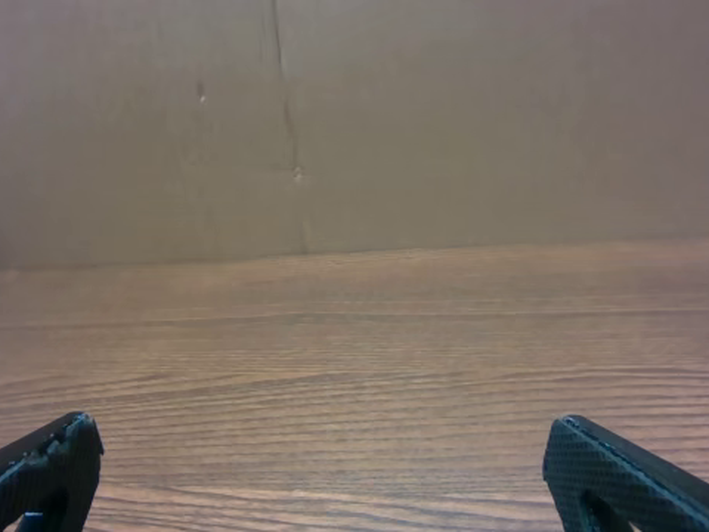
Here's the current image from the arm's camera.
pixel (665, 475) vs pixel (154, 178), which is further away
pixel (154, 178)
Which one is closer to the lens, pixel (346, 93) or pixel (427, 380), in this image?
pixel (427, 380)
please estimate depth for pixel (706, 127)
21.8 inches
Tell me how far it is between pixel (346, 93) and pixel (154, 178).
10.7 inches
